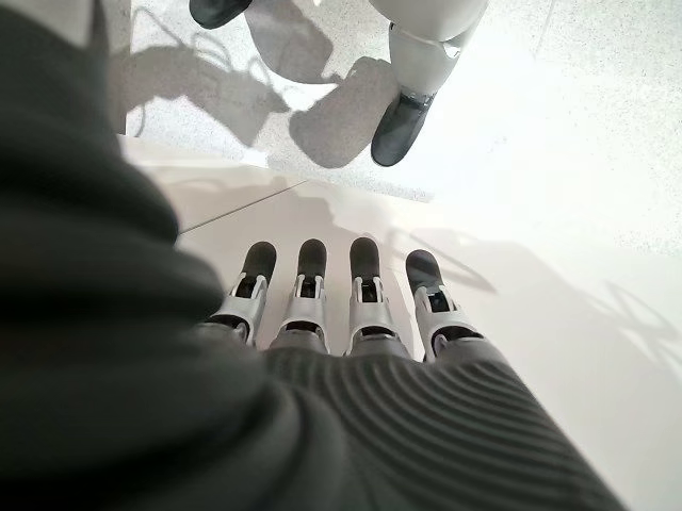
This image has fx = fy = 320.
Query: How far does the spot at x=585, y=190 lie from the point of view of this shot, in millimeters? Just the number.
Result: 513
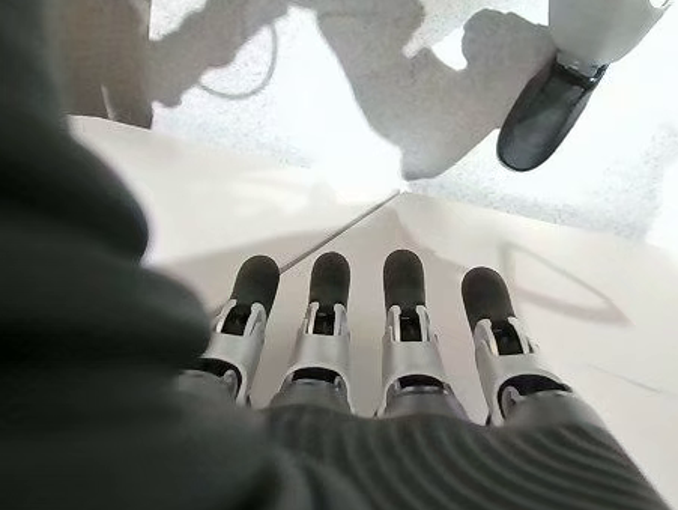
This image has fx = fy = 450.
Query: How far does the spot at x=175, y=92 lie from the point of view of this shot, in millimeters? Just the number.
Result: 566
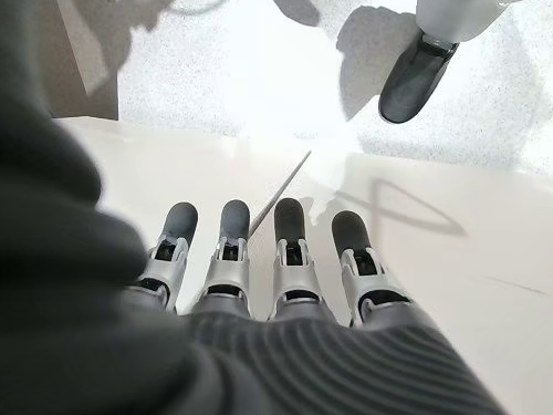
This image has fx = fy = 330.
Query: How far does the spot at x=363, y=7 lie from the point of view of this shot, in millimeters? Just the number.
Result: 475
